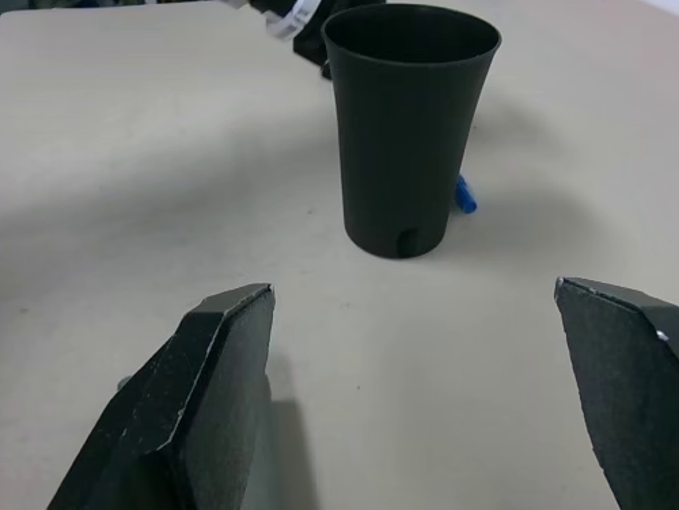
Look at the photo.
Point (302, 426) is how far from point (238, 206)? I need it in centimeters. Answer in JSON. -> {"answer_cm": 15.2}
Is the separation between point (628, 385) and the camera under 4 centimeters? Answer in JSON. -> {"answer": false}
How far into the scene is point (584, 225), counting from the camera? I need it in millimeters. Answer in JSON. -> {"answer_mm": 301}
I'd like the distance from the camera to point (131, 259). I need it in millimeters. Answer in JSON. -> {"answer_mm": 282}
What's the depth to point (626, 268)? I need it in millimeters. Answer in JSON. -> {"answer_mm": 271}
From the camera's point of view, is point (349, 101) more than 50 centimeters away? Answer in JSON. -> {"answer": false}
